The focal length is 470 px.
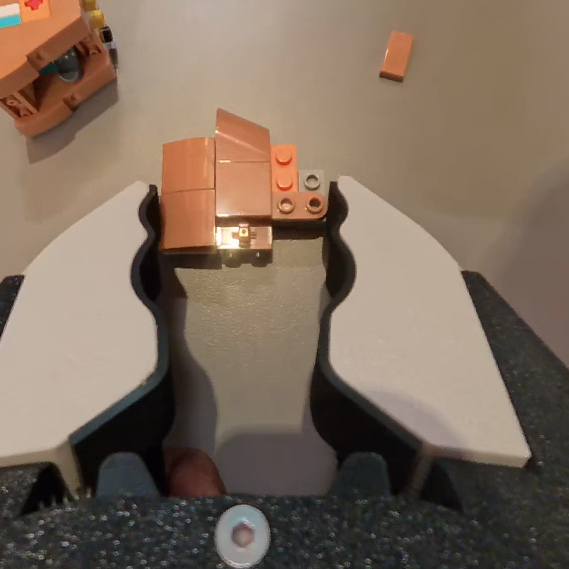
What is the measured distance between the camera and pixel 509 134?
0.151 metres

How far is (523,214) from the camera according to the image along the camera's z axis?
0.149 metres

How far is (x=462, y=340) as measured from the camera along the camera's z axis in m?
0.082

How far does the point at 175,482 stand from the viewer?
0.127 metres

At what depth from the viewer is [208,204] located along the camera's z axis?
0.416 ft

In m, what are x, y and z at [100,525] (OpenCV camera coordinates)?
(-0.020, 0.025, 0.054)

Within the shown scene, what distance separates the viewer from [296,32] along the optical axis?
149 millimetres

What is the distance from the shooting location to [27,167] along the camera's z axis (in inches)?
5.52

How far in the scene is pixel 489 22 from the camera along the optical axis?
0.154 metres
